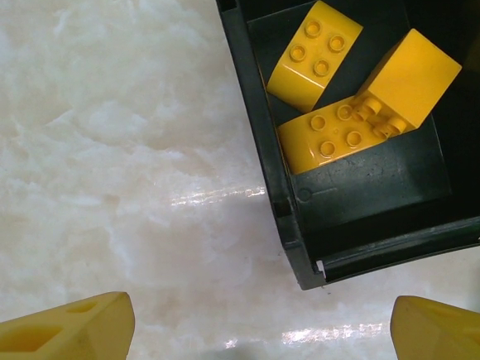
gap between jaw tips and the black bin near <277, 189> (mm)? 57 millimetres
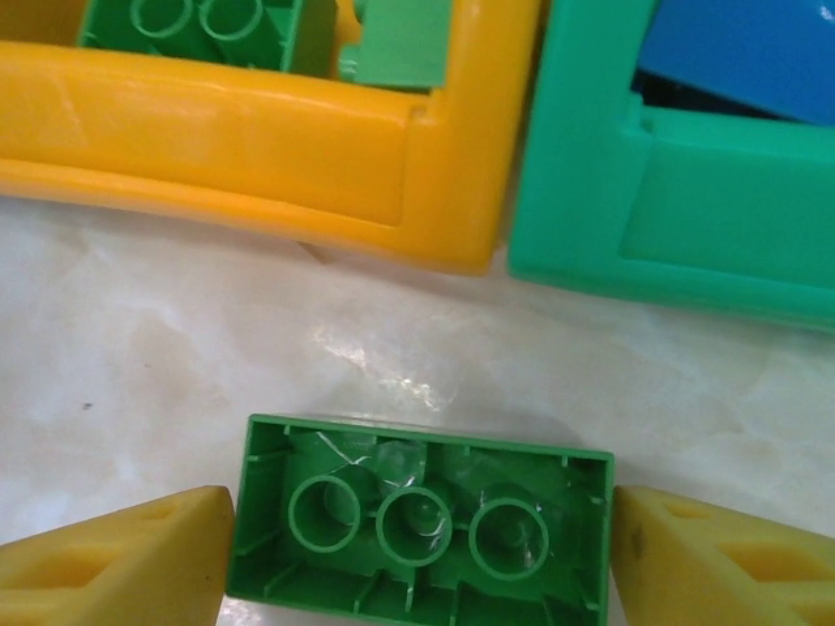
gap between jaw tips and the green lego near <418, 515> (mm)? 6 millimetres
